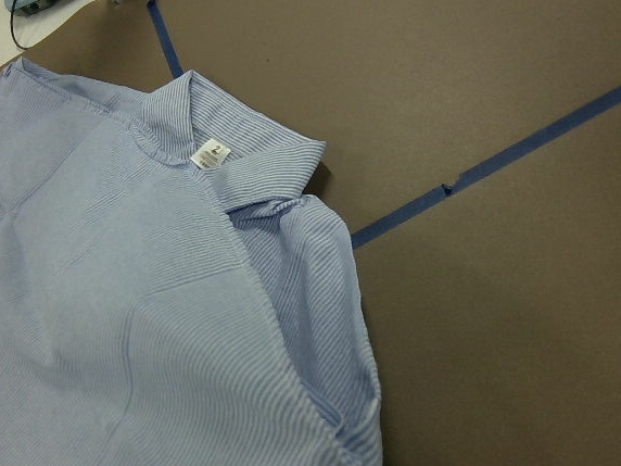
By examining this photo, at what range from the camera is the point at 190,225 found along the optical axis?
1.042ft

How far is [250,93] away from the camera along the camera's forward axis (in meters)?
0.400

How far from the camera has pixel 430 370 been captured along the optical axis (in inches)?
10.24

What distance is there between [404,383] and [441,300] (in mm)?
49

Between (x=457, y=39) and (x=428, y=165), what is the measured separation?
10.6 cm

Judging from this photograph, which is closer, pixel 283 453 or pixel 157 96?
pixel 283 453

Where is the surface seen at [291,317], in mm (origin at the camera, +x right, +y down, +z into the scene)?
(-11, 48, 285)

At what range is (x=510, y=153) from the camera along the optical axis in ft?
0.985

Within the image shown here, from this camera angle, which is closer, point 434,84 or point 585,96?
point 585,96

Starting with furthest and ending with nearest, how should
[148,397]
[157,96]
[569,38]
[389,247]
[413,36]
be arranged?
[157,96]
[413,36]
[569,38]
[389,247]
[148,397]

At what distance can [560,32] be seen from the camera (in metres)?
0.329

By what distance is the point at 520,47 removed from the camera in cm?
33.4

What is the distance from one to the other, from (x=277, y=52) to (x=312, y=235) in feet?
0.652

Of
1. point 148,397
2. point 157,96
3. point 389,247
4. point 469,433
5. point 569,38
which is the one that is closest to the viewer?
point 469,433

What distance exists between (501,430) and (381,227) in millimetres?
128

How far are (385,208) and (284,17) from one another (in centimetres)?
21.4

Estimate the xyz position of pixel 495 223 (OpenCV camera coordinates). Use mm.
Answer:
(105, -6, 284)

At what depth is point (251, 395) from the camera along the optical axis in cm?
23.3

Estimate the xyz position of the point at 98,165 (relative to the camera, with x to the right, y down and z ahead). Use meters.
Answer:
(-0.167, -0.053, 0.396)

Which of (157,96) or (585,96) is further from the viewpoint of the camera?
(157,96)

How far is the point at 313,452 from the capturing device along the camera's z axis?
0.209 m

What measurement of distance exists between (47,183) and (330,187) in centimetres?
24.4

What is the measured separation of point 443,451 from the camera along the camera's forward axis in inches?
9.53
